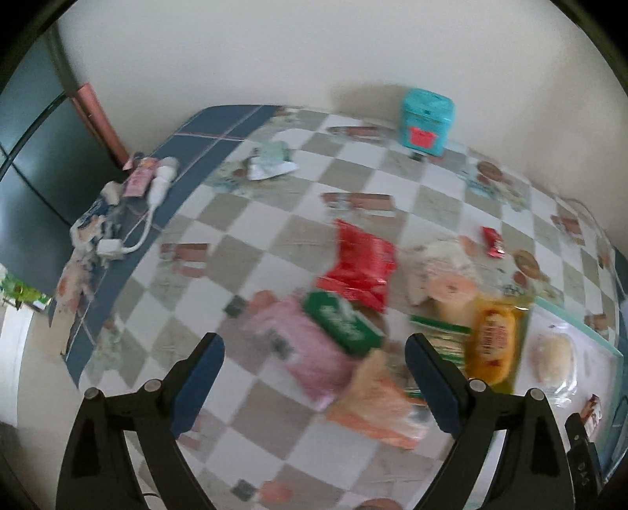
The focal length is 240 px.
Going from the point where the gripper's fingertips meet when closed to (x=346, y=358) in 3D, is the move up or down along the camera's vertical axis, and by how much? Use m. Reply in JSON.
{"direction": "down", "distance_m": 0.036}

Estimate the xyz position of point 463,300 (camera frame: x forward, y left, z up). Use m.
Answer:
(0.182, -0.132, -0.027)

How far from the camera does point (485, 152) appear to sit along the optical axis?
312mm

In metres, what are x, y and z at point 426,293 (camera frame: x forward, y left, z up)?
(0.219, -0.112, -0.023)

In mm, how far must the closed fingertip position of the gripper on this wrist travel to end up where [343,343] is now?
65

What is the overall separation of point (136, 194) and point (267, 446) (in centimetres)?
46.1

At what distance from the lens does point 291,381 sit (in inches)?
8.20

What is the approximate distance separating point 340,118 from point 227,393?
1.535ft

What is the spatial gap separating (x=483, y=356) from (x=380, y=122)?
406 mm

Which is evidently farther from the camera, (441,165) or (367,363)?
(441,165)

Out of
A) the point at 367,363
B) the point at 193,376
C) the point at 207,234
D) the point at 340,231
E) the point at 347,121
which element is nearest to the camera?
the point at 193,376

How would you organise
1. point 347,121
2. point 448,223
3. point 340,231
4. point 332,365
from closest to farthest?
point 332,365 → point 340,231 → point 448,223 → point 347,121

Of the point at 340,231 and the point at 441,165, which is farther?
the point at 441,165

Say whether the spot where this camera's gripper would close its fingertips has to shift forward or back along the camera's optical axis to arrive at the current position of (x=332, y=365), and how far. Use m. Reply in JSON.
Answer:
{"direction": "forward", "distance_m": 0.049}

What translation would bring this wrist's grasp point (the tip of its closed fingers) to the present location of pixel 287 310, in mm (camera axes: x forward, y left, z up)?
(73, 22, 0)

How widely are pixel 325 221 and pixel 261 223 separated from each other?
0.265 feet

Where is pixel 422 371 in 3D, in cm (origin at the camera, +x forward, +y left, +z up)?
(9.0, -4.7, -4.4)

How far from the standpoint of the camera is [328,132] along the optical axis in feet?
1.226

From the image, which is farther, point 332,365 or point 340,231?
point 340,231

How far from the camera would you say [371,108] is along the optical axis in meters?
0.370

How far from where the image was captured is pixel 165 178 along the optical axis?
34.4 centimetres

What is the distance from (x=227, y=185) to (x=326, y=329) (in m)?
0.270

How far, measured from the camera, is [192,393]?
0.074 metres

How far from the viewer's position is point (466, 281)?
0.194 meters

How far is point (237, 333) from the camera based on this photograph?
0.235 m

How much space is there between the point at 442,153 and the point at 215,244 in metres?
0.379

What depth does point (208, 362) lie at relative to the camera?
0.302ft
